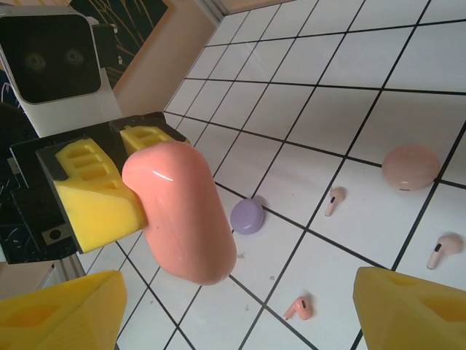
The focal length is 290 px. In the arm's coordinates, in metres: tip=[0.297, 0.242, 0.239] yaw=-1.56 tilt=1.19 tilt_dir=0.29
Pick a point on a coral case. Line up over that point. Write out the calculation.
Coral case: pixel (186, 211)
Spot straight below the gripper: (397, 347)
Gap right in the picture: about -0.012 m
Gap up in the picture: about 0.024 m
Picture right, in the arm's axes = (cos(yaw), sin(yaw)) = (cos(-1.56), sin(-1.56)) = (0.011, -1.000)
Picture up, in the arm's axes = (-sin(yaw), cos(yaw)) = (1.000, 0.011)
Move = gap right * picture right + gap up * picture up = -0.012 * (0.011, -1.000) + 0.024 * (1.000, 0.011) = (0.024, 0.012) m
New position = tip + move = (0.297, 0.242) + (0.024, 0.012) = (0.321, 0.254) m
Length of the move = sqrt(0.024^2 + 0.012^2) = 0.027 m
Lined up already (within 0.02 m)? 0.027 >= 0.02, so no
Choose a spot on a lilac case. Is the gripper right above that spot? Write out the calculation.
Lilac case: pixel (248, 216)
Spot straight below the gripper: (397, 347)
Gap right in the picture: about -0.127 m
Gap up in the picture: about 0.159 m
Picture right, in the arm's axes = (cos(yaw), sin(yaw)) = (cos(-1.56), sin(-1.56)) = (0.011, -1.000)
Picture up, in the arm's axes = (-sin(yaw), cos(yaw)) = (1.000, 0.011)
Move = gap right * picture right + gap up * picture up = -0.127 * (0.011, -1.000) + 0.159 * (1.000, 0.011) = (0.158, 0.129) m
New position = tip + move = (0.297, 0.242) + (0.158, 0.129) = (0.455, 0.371) m
Length of the move = sqrt(0.158^2 + 0.129^2) = 0.204 m
Lined up (within 0.02 m)? 0.204 >= 0.02, so no
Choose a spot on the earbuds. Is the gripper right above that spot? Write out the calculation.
Earbuds: pixel (335, 200)
Spot straight below the gripper: (397, 347)
Gap right in the picture: about -0.016 m
Gap up in the picture: about 0.147 m
Picture right, in the arm's axes = (cos(yaw), sin(yaw)) = (cos(-1.56), sin(-1.56)) = (0.011, -1.000)
Picture up, in the arm's axes = (-sin(yaw), cos(yaw)) = (1.000, 0.011)
Move = gap right * picture right + gap up * picture up = -0.016 * (0.011, -1.000) + 0.147 * (1.000, 0.011) = (0.147, 0.018) m
New position = tip + move = (0.297, 0.242) + (0.147, 0.018) = (0.444, 0.260) m
Length of the move = sqrt(0.147^2 + 0.018^2) = 0.148 m
Lined up (within 0.02 m)? 0.148 >= 0.02, so no
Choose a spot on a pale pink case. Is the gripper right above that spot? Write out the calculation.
Pale pink case: pixel (411, 165)
Spot straight below the gripper: (397, 347)
Gap right in the picture: about 0.067 m
Gap up in the picture: about 0.146 m
Picture right, in the arm's axes = (cos(yaw), sin(yaw)) = (cos(-1.56), sin(-1.56)) = (0.011, -1.000)
Picture up, in the arm's axes = (-sin(yaw), cos(yaw)) = (1.000, 0.011)
Move = gap right * picture right + gap up * picture up = 0.067 * (0.011, -1.000) + 0.146 * (1.000, 0.011) = (0.147, -0.065) m
New position = tip + move = (0.297, 0.242) + (0.147, -0.065) = (0.444, 0.177) m
Length of the move = sqrt(0.147^2 + (-0.065)^2) = 0.161 m
Lined up (within 0.02 m)? 0.161 >= 0.02, so no
